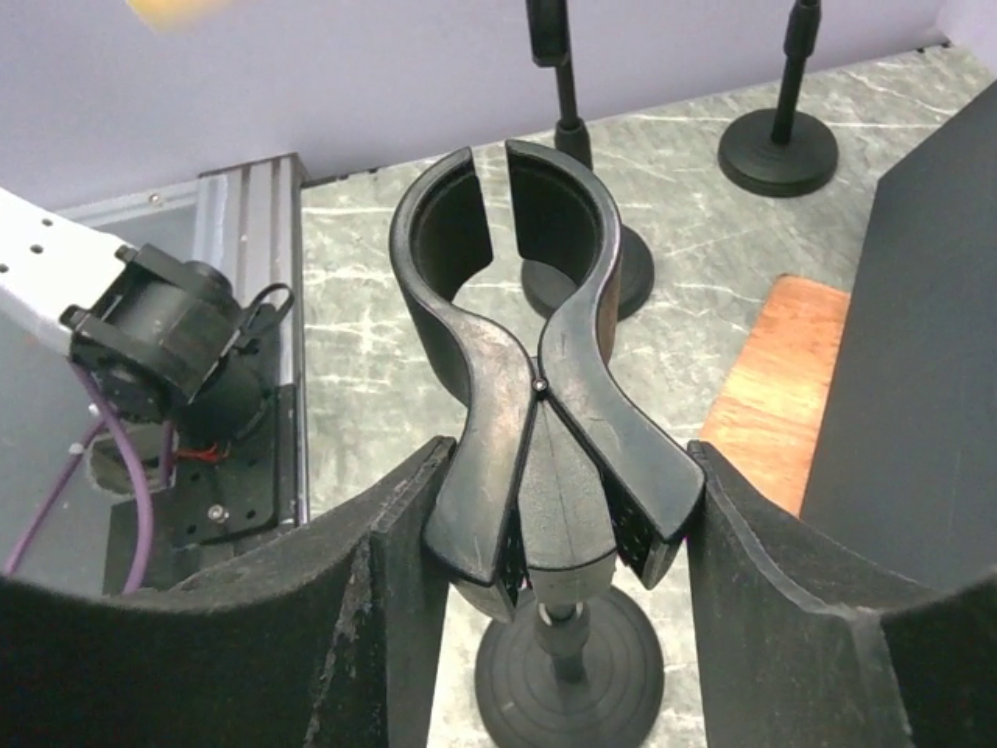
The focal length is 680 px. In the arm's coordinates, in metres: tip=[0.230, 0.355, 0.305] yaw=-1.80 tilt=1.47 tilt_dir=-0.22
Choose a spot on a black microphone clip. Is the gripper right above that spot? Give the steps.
Black microphone clip: pixel (503, 421)
Going straight down, the gripper lands at: (573, 455)
Gap right in the picture ≈ -0.010 m
Gap up in the picture ≈ -0.009 m (measured parallel to the ground, though from here the point appears above the landing spot)
Picture right, in the arm's axes = (cos(yaw), sin(yaw)) = (cos(-1.80), sin(-1.80)) = (-0.227, -0.974)
Picture up, in the arm's axes = (-sin(yaw), cos(yaw)) = (0.974, -0.227)
Move = gap right × picture right + gap up × picture up = -0.010 × (-0.227, -0.974) + (-0.009) × (0.974, -0.227) = (-0.006, 0.012) m
Target = tip + move = (0.230, 0.355) + (-0.006, 0.012) = (0.224, 0.367) m
Distance to move = √((-0.006)² + 0.012²) = 0.013 m
Lined up (within 0.02 m)? 0.013 < 0.02, so yes
